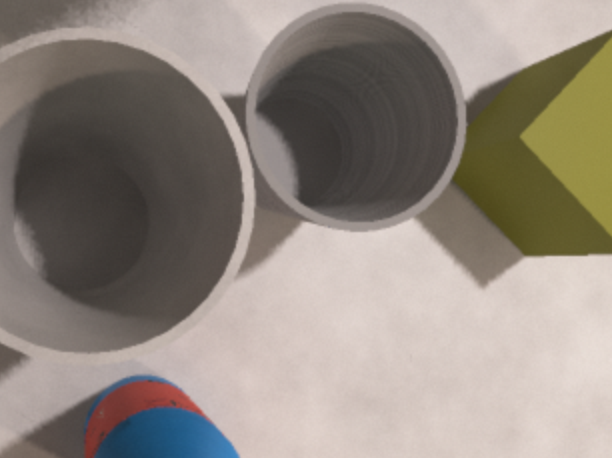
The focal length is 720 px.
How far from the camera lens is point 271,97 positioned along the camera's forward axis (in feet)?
0.970

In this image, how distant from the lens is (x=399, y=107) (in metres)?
0.272

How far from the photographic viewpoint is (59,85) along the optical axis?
20.1 centimetres

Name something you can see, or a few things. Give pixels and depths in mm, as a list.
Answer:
- cup (85, 197): 276 mm
- block (587, 149): 282 mm

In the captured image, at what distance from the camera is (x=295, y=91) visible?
0.975ft

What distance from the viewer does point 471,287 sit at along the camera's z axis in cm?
33.1

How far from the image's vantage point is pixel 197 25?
298 millimetres
